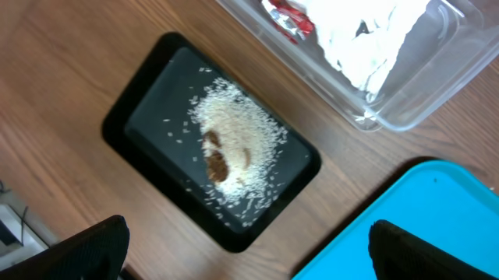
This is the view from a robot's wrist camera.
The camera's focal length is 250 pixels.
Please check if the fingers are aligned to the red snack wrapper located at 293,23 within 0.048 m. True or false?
False
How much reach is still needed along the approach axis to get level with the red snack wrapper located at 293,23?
About 0.251 m
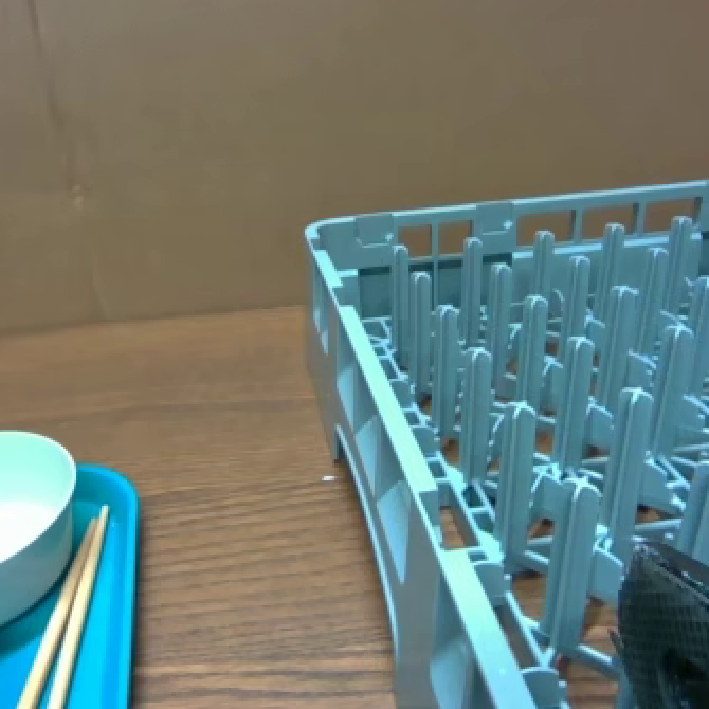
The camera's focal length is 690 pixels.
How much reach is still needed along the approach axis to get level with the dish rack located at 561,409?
About 0.234 m
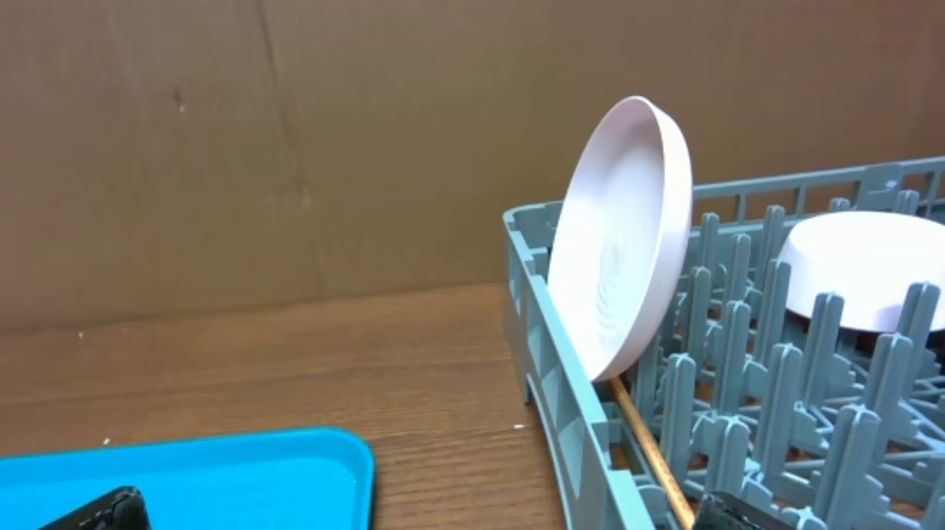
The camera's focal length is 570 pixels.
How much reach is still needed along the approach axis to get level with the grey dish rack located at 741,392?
About 0.243 m
